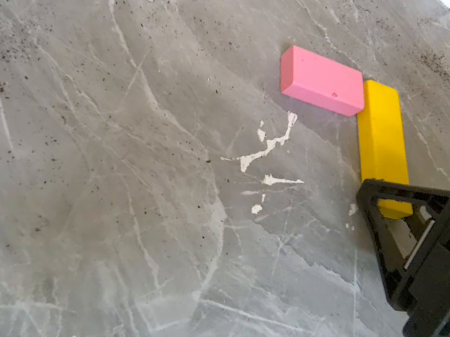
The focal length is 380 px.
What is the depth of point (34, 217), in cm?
17.2
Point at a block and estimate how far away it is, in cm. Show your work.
Pixel: (319, 81)
Opposite edges: (313, 105), (331, 60)
Apparent span = √((331 - 313)² + (105 - 60)²) = 48 px
Physical span ≈ 3.2 cm
Depth = focal length · physical span / apparent span = 380 · 3.2 / 48 = 25.3 cm
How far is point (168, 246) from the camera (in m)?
0.194
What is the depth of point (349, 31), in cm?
30.4
